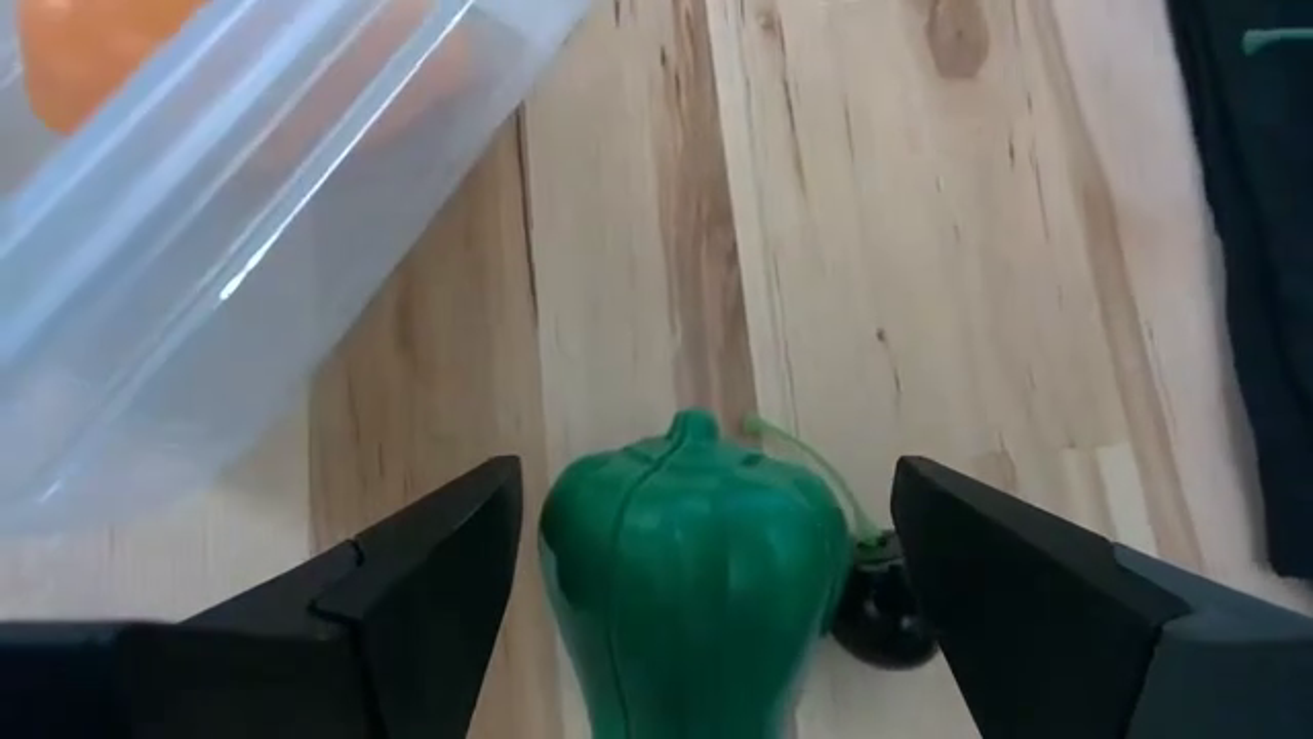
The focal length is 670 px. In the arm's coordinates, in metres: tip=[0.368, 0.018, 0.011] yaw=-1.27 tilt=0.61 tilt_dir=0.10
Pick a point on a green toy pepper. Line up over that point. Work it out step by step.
Green toy pepper: pixel (694, 565)
Where the gripper would land: (721, 491)
Gap right in the image ≈ -0.009 m
Gap up in the image ≈ -0.011 m
Image right, in the arm's axes = (cos(yaw), sin(yaw)) = (cos(-1.27), sin(-1.27)) = (0.296, -0.955)
Image up, in the arm's axes = (-sin(yaw), cos(yaw)) = (0.955, 0.296)
Move = gap right · image right + gap up · image up = -0.009 · (0.296, -0.955) + (-0.011) · (0.955, 0.296) = (-0.013, 0.005) m
Target = tip + move = (0.368, 0.018) + (-0.013, 0.005) = (0.355, 0.023) m
Length of the move = √((-0.013)² + 0.005²) = 0.014 m
Lined up to begin with (within 0.02 m)? 0.014 < 0.02, so yes
